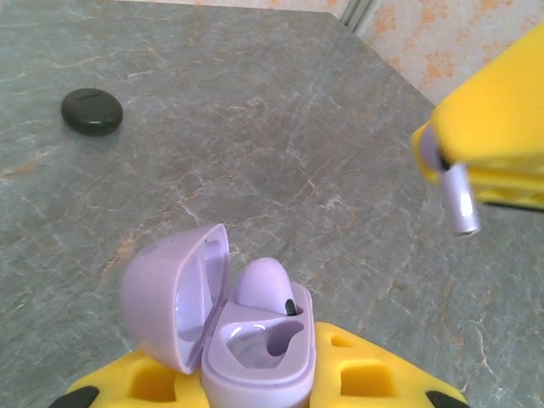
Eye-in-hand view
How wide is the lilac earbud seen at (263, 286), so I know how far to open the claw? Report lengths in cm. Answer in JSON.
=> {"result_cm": 1.2}
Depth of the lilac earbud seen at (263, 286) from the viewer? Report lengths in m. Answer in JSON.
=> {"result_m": 0.082}
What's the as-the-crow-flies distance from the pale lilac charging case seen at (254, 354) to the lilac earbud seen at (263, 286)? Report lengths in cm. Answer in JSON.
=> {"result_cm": 1.5}
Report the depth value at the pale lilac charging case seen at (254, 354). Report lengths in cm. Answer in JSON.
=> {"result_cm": 7.1}
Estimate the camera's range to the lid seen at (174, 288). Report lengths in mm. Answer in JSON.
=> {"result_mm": 60}
